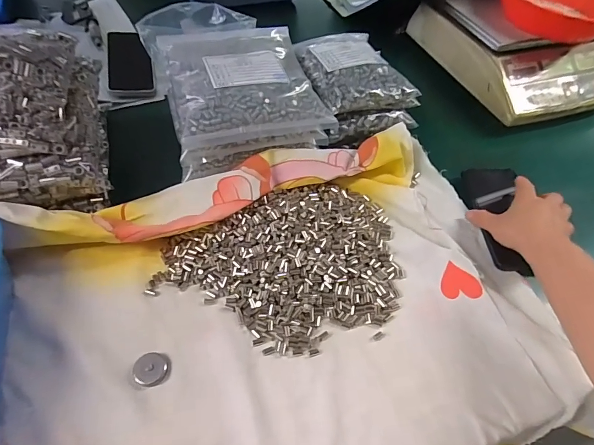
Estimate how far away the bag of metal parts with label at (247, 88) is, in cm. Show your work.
Endpoints: (170, 112), (332, 112)
Physical size ~ 22.0 cm
Size in the image = 332 - 170 = 162 px
Focal length ~ 370 px
Distance = focal length * physical size / size in the image = 370 * 22.0 / 162 = 50.2 cm
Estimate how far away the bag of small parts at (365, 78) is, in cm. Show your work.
Endpoints: (293, 45), (419, 105)
Physical size ~ 20.6 cm
Size in the image = sqrt((419 - 293)**2 + (105 - 45)**2) = 140 px
Distance = focal length * physical size / size in the image = 370 * 20.6 / 140 = 54.4 cm
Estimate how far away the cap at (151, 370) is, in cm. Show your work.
Endpoints: (132, 370), (170, 370)
Physical size ~ 3.6 cm
Size in the image = 170 - 132 = 38 px
Distance = focal length * physical size / size in the image = 370 * 3.6 / 38 = 35.1 cm
